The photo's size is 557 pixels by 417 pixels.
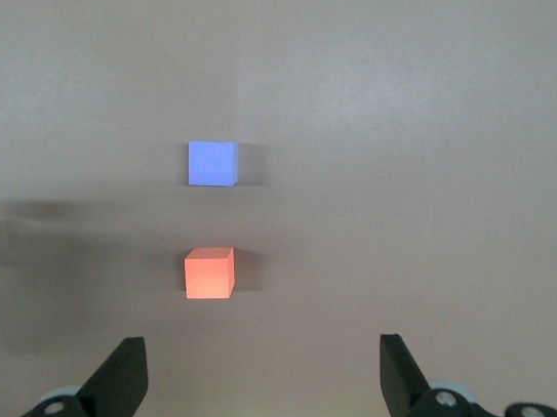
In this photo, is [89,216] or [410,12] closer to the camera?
[410,12]

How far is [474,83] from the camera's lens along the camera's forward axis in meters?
0.568

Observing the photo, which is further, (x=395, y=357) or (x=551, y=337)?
(x=551, y=337)

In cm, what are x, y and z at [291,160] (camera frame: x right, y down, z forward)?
(2.1, -7.3, 60.1)

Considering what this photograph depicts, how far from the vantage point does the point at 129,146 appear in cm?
60.5

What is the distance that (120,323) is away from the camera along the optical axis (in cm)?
66.3

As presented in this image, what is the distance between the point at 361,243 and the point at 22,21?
23.70 inches

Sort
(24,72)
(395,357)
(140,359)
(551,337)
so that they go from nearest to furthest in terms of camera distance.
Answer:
(395,357), (140,359), (24,72), (551,337)

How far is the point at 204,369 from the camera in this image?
0.674 m

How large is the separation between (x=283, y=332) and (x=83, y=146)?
430mm

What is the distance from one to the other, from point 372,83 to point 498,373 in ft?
1.710

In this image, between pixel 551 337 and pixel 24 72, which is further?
pixel 551 337

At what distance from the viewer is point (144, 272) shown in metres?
0.644

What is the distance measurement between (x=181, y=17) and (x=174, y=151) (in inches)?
7.58

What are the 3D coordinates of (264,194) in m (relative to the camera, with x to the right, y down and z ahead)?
(-0.022, -0.022, 0.612)

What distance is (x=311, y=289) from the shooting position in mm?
640

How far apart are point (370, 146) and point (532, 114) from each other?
24.6 centimetres

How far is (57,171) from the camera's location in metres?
0.617

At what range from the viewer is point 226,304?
2.134ft

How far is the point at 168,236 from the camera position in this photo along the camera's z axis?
631 millimetres

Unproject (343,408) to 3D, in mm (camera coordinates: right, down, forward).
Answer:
(111, 341, 679)

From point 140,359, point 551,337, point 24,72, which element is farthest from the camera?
point 551,337

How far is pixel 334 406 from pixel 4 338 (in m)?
0.566
